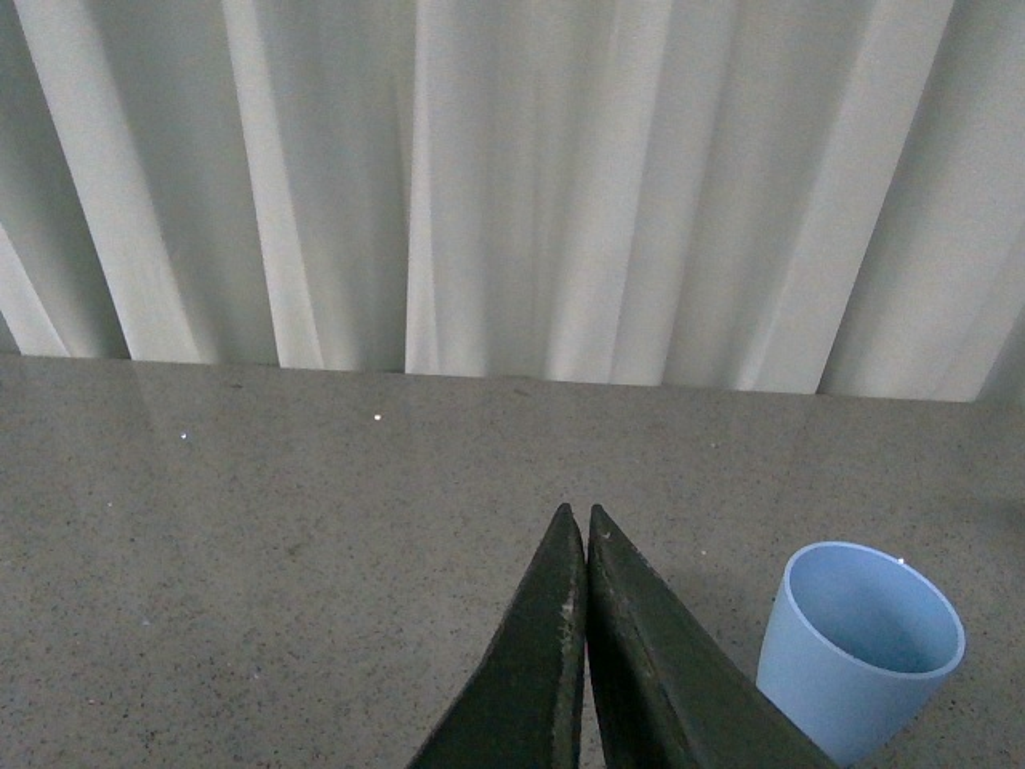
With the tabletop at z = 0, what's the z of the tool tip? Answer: 0.261 m
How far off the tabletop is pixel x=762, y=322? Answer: 0.079 m
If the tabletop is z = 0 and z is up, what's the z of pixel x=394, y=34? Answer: 0.311 m
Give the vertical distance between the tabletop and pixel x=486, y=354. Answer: 0.025 m
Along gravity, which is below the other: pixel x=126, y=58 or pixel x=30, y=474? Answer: pixel x=30, y=474
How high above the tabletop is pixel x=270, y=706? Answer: 0.000 m
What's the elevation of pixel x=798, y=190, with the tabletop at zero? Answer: 0.207 m
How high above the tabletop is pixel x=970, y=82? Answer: 0.299 m
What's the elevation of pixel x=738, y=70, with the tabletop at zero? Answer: 0.298 m
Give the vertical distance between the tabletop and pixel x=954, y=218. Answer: 0.193 m
